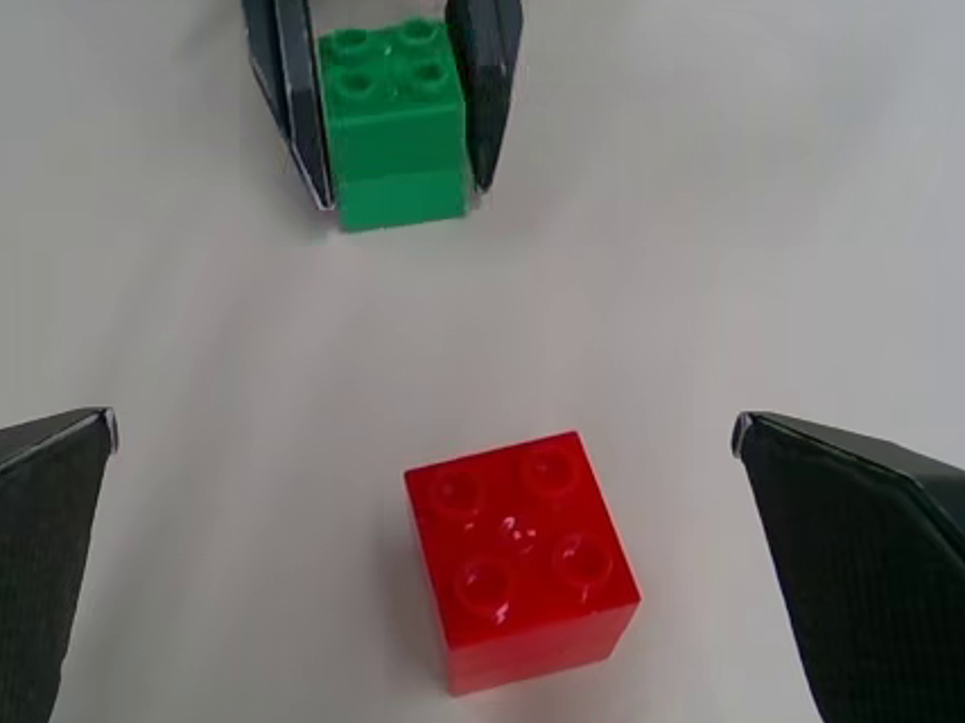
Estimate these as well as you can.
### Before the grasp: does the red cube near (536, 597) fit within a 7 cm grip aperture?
yes

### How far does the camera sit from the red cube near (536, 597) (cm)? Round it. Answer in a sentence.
I'd estimate 13 cm.

